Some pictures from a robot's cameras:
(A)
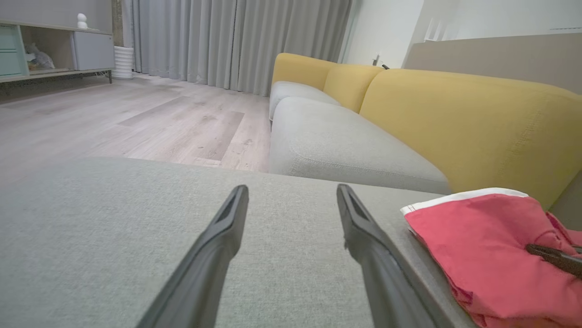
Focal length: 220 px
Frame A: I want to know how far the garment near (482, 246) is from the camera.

I'd say 23 cm.

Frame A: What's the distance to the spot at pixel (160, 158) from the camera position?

112 cm from the camera.

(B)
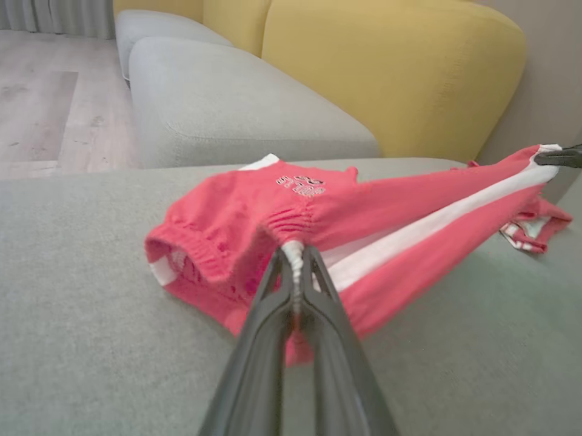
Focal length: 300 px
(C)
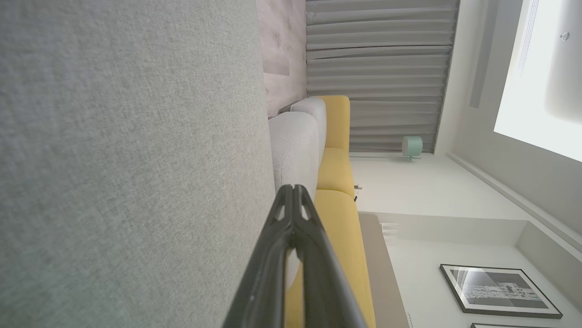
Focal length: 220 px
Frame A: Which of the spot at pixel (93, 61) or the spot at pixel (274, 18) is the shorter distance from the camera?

I'd say the spot at pixel (93, 61).

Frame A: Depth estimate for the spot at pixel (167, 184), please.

31 cm from the camera.

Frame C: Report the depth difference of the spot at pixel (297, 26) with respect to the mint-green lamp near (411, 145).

Just about -51 cm.

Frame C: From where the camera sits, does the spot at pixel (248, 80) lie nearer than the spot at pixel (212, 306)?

nope

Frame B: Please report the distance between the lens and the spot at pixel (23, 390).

Approximately 15 cm.

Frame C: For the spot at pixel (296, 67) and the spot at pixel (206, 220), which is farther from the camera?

The spot at pixel (296, 67) is deeper.

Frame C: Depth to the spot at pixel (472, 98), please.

The camera is 300 cm from the spot at pixel (472, 98).

